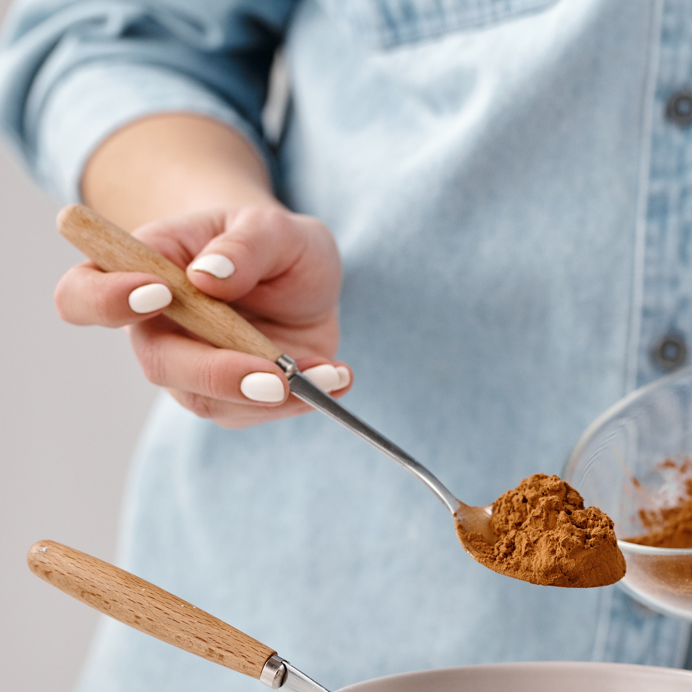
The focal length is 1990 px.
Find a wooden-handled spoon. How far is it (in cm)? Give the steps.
Pixel: (252, 342)
Opposite edges: (62, 210), (598, 585)
Apparent span = √((598 − 62)² + (585 − 210)²) = 654 px
Physical span ≈ 21.0 cm
Depth = focal length × physical span / apparent span = 1990 × 21.0 / 654 = 63.9 cm
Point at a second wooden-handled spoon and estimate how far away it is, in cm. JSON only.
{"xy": [192, 631], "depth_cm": 57.8}
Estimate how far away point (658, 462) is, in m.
0.703
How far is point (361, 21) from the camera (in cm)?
79.8
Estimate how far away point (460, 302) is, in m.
0.801
